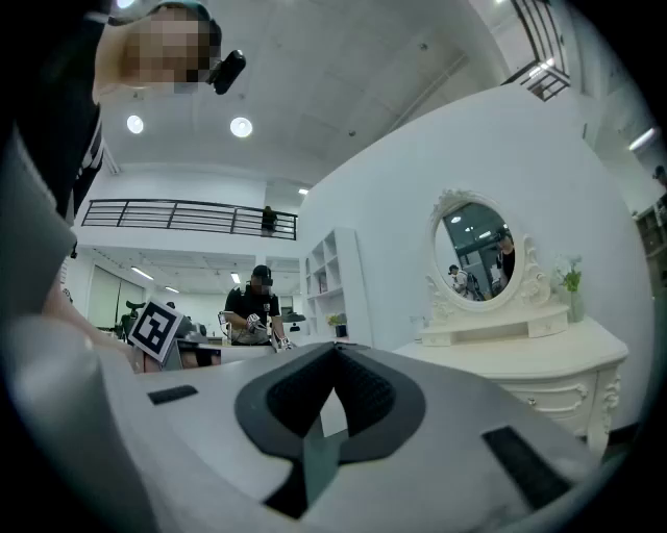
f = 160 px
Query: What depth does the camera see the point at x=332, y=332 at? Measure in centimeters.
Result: around 166.0 centimeters
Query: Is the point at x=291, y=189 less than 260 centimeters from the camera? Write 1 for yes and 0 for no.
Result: 0
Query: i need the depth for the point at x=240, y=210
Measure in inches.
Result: around 144.2 inches
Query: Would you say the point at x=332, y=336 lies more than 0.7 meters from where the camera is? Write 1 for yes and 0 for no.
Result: 1
